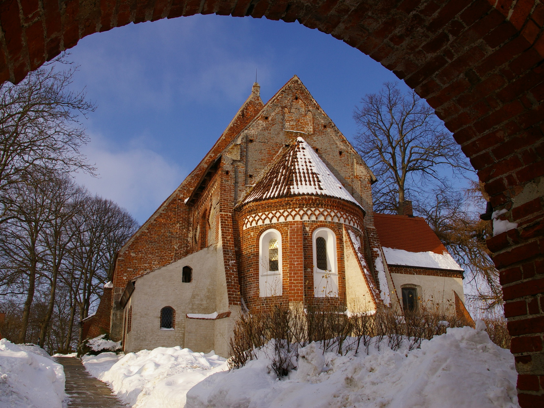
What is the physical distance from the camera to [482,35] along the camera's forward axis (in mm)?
3411

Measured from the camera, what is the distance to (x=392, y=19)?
3.63m

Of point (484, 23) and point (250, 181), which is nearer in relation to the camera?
point (484, 23)

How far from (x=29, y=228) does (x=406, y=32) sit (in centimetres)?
2467

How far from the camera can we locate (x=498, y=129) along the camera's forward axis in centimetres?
360

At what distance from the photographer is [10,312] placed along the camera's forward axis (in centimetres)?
3600

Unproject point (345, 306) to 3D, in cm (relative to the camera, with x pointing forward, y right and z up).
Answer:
(1512, 243, -339)

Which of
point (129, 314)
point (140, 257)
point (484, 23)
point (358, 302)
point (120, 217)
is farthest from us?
point (120, 217)

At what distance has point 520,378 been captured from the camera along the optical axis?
3276 millimetres

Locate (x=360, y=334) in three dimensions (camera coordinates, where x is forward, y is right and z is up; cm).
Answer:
(832, 160, -236)

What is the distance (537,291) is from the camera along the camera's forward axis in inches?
126

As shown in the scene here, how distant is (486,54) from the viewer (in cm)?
348

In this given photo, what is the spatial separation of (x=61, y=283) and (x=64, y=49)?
36.5 m

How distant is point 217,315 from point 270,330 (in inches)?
326

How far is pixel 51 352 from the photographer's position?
4564 centimetres

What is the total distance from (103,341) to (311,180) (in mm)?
13006

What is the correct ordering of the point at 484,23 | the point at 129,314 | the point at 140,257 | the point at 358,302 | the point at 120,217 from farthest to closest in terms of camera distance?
the point at 120,217
the point at 140,257
the point at 129,314
the point at 358,302
the point at 484,23

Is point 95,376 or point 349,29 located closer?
point 349,29

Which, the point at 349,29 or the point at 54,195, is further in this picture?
the point at 54,195

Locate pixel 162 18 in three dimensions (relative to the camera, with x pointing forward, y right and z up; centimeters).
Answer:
(337, -81, 137)

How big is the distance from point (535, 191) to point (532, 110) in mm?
586

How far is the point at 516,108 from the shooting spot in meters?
3.46

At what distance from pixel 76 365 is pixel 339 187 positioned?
13307 millimetres
